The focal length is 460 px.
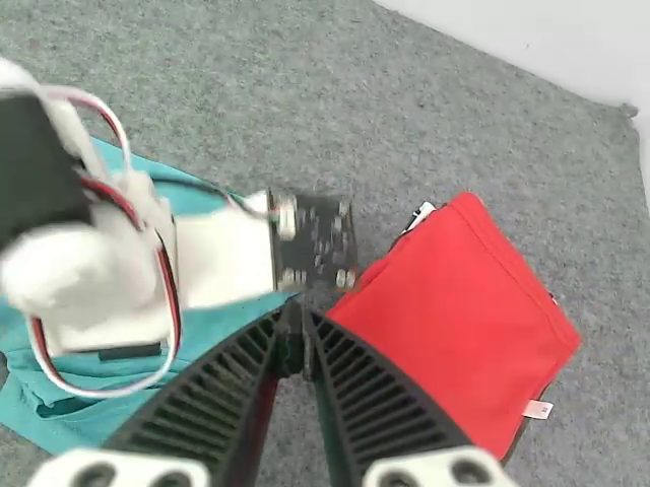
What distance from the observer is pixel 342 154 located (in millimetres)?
411

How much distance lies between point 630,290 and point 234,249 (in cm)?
47.3

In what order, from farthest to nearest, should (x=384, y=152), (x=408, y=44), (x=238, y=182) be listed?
(x=408, y=44), (x=384, y=152), (x=238, y=182)

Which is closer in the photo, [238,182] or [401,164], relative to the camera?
[238,182]

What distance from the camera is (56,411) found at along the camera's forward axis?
0.269 m

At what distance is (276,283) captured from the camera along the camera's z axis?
17.0 centimetres

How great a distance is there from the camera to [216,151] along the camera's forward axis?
0.366 metres

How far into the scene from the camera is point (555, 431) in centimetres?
39.2

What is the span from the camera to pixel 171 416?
87 mm

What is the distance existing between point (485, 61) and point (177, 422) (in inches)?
21.72

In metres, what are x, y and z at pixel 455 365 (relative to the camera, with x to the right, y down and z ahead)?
(0.082, 0.083, 0.313)

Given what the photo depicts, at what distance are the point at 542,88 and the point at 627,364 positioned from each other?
0.327m

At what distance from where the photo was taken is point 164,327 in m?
0.172

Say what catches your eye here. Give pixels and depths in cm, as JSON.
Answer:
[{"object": "red shirt", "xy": [461, 315], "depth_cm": 32.7}, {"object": "teal shirt", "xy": [40, 412], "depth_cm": 26.6}]

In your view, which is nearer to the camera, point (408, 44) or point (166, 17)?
point (166, 17)

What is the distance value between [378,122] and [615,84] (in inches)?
13.27

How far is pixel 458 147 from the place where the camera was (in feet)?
1.539

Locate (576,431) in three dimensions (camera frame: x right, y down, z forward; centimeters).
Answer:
(21.1, 16.4, 40.1)
